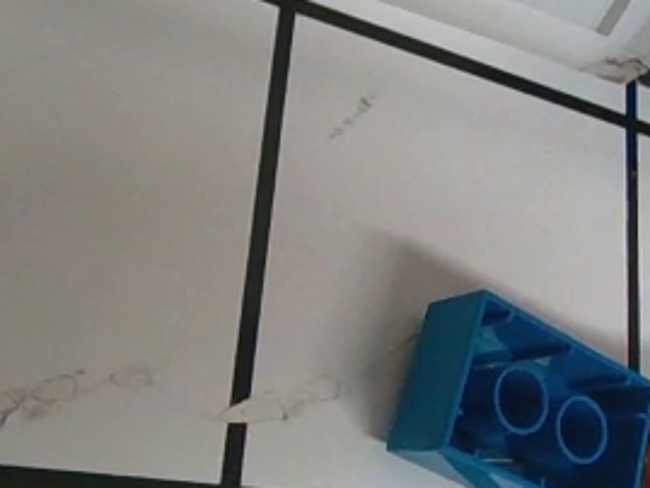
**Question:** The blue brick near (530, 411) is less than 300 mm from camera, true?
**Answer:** yes

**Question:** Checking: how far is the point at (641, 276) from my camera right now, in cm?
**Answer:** In camera coordinates, the point at (641, 276) has a depth of 23.4 cm.

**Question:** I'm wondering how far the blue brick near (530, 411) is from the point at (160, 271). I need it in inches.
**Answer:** The 3D distance between the point at (160, 271) and the blue brick near (530, 411) comes to 3.0 in.

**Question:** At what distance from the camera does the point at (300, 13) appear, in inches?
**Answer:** Seen from the camera, the point at (300, 13) lies at a depth of 7.9 in.

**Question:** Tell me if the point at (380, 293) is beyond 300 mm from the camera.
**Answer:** no

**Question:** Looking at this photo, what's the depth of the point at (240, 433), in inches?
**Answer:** Looking through the camera, the point at (240, 433) is about 7.0 in away.

